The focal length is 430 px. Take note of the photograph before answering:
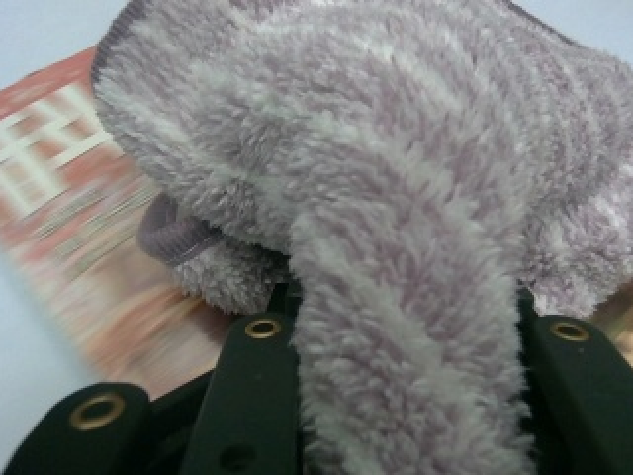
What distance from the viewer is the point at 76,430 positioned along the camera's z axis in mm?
57

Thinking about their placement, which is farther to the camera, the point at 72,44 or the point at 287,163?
the point at 72,44

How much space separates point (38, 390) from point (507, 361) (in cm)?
11.3

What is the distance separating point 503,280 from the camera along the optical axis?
70 mm

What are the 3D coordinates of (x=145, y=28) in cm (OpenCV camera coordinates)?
(-3.6, -4.4, 9.2)

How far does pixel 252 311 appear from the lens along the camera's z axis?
3.84 inches

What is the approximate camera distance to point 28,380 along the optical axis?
0.115 metres

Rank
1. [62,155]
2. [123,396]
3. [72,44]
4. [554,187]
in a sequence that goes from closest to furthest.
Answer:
[123,396] → [554,187] → [62,155] → [72,44]

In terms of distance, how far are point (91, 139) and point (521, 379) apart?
5.92 inches

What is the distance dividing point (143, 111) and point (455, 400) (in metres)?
0.081

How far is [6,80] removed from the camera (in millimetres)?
173

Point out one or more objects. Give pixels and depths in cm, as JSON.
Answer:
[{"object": "cloth", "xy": [404, 327], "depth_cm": 6.3}]

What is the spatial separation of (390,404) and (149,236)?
68mm

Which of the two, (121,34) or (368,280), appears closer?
(368,280)

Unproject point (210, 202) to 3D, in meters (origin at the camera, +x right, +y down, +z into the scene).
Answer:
(-0.021, -0.007, 0.086)

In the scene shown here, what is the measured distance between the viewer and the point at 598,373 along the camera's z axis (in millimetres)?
59

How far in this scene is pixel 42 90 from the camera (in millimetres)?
168

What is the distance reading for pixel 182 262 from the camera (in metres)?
0.098
